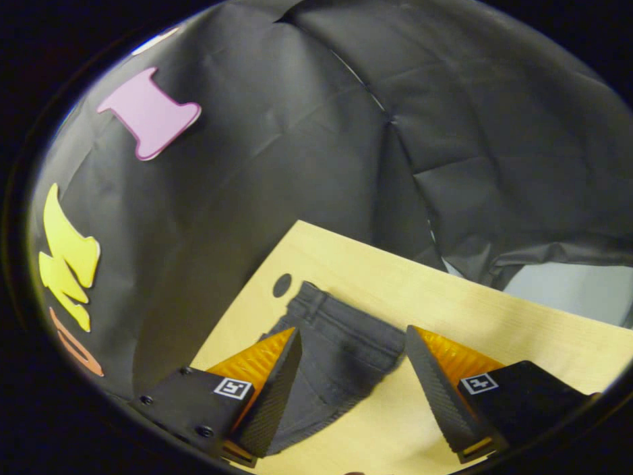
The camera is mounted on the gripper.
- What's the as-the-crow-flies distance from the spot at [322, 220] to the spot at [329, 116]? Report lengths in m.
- About 0.295 meters
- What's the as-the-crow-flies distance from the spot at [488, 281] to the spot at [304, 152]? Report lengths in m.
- About 0.787 meters
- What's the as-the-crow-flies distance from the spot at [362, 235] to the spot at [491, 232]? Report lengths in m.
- About 0.468 meters
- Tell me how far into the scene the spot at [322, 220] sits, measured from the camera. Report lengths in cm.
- About 51.8 centimeters
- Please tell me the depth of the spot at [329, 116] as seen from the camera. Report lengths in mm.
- About 451 millimeters
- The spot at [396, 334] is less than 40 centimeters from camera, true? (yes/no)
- Yes
